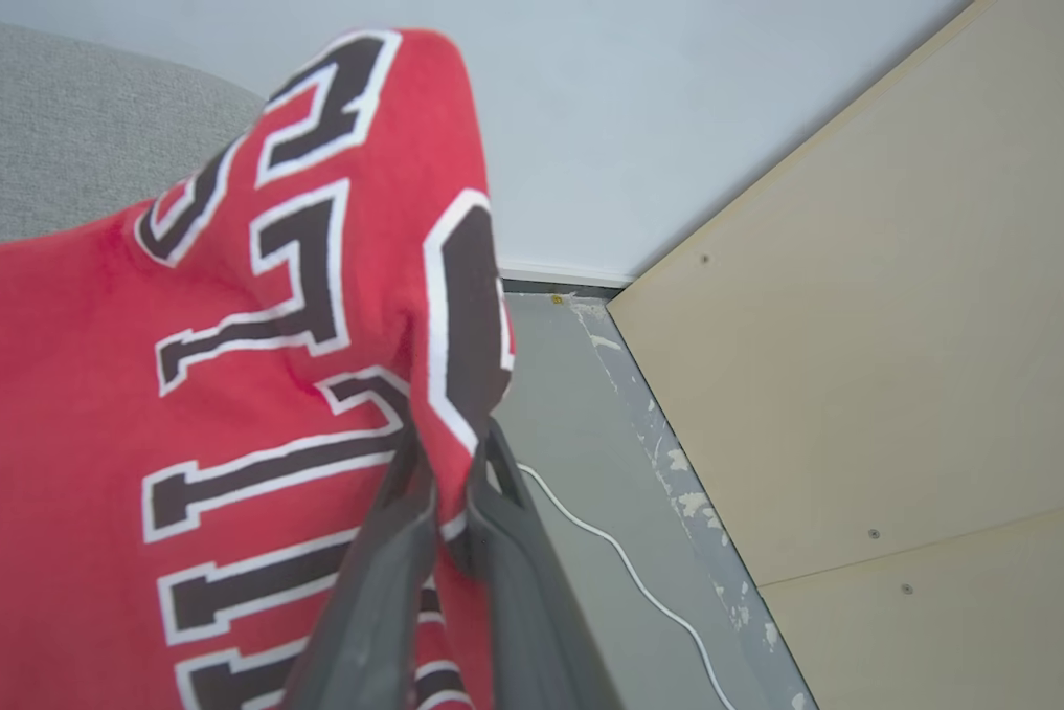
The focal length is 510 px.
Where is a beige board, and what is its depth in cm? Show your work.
Pixel: (881, 333)
Edge pixels: (860, 100), (973, 531)
Span in the image = sqrt((973 - 860)^2 + (531 - 100)^2) = 446 px
Actual span: about 56.2 cm
Distance from the camera = focal length * actual span / span in the image = 510 * 56.2 / 446 = 64.3 cm
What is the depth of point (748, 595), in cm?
84.4
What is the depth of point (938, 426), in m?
0.63
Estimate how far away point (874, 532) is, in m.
0.72
